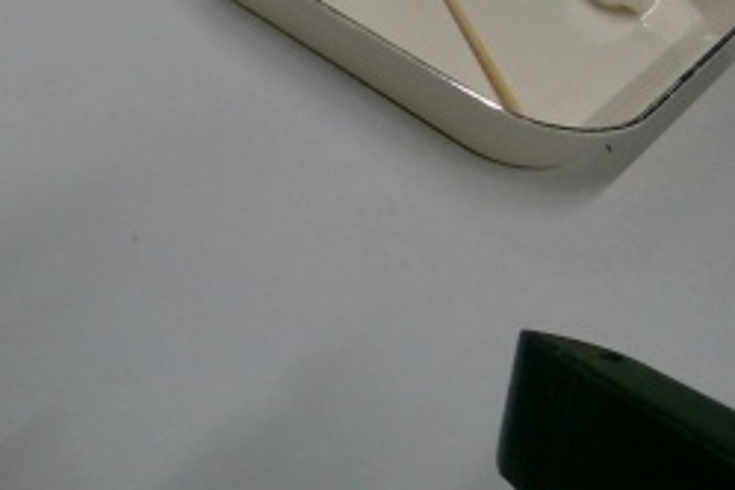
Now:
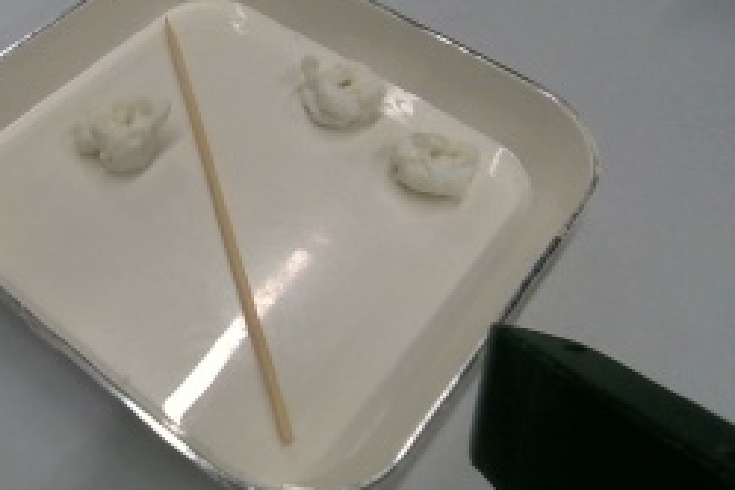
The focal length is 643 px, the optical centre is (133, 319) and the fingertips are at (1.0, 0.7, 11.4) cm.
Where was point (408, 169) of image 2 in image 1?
out of view
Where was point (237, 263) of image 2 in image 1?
[468, 28]
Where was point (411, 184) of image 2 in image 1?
out of view
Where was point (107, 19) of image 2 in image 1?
out of view
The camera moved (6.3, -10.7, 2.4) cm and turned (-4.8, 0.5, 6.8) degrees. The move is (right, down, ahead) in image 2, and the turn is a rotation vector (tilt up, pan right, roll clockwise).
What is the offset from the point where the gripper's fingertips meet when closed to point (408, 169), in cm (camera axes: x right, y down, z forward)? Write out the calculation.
In image 1: out of view, so can't triangulate
Depth by eye ~ 17.8 cm
Right of the camera = (x - centre x) * depth / focal length = (408 - 133) * 17.8 / 643 = 7.6 cm
Down from the camera = (y - centre y) * depth / focal length = (169 - 319) * 17.8 / 643 = -4.2 cm
From the fingertips = (right, down, depth) - fingertips = (7.6, -4.2, 17.8) - (1.0, 0.7, 11.4) = (6.6, -4.9, 6.4) cm
Between the fingers? no
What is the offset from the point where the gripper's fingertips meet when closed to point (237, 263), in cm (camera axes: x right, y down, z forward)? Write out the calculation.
In image 1: (468, 28)
Lens distortion: small
With the camera's turn undone = (468, 28) rotated by (4.8, -0.5, -6.8) degrees = (434, -78)
Parallax in y = -78 - 263 = -341 px
Pixels from centre = -78 - 319 = -397 px
Depth = (focal length * move down - pixels from centre * move ahead) / parallax = (643 * (-10.7) - (-397) * 2.4) / (-341) = (-6880.1 - (-952.8)) / (-341) = -5927.3 / (-341) = 17.4 cm
Right of the camera = (x - centre x) * depth / focal length = (237 - 133) * 17.4 / 643 = 2.8 cm
Down from the camera = (y - centre y) * depth / focal length = (263 - 319) * 17.4 / 643 = -1.5 cm
From the fingertips = (right, down, depth) - fingertips = (2.8, -1.5, 17.4) - (1.0, 0.7, 11.4) = (1.8, -2.2, 6.0) cm
Between the fingers? no
